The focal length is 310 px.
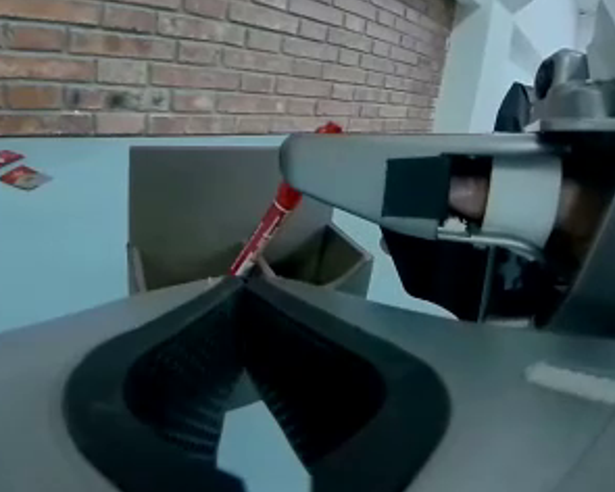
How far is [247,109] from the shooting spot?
2.387 ft

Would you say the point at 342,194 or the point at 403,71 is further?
the point at 403,71

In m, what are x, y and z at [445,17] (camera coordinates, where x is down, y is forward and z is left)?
(-0.943, 1.135, -0.673)

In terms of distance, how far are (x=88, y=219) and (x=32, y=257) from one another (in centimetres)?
8.8

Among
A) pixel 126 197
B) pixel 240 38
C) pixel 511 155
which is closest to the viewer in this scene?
pixel 511 155

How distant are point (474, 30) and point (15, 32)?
5.473ft

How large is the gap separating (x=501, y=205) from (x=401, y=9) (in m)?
1.202

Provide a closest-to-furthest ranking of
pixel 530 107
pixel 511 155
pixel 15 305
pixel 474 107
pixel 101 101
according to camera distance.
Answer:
pixel 511 155 → pixel 15 305 → pixel 101 101 → pixel 474 107 → pixel 530 107

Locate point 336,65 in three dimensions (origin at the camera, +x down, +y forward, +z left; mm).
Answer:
(-532, 852, -109)

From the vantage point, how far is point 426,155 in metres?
0.091

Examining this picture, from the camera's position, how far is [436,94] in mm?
1370

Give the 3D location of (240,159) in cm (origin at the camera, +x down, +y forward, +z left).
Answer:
(-5.1, 18.1, 3.9)

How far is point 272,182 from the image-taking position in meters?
0.204

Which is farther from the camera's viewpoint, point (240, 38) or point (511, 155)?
point (240, 38)

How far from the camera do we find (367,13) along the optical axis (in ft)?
2.711

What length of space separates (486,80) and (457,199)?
5.309 ft

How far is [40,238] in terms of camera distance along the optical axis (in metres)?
0.264

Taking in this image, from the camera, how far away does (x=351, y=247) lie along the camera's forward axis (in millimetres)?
238

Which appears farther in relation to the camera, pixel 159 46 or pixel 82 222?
pixel 159 46

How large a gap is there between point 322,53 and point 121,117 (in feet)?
1.941

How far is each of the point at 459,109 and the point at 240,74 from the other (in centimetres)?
114.4

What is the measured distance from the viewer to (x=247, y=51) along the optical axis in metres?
0.635

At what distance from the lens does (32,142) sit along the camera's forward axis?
1.372 feet
